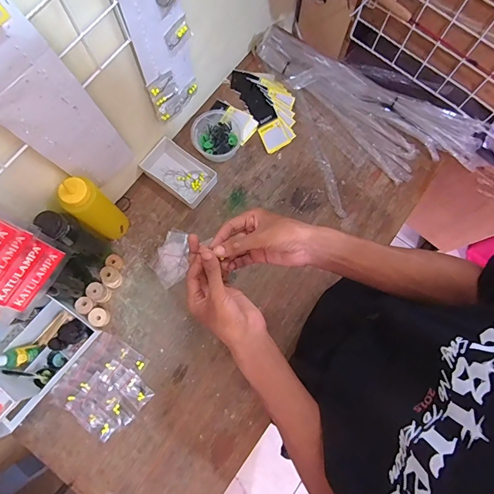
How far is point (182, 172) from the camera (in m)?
0.727
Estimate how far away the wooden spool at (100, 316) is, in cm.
68.0
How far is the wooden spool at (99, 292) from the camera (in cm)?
68.0
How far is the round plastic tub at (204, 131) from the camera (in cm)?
74.7
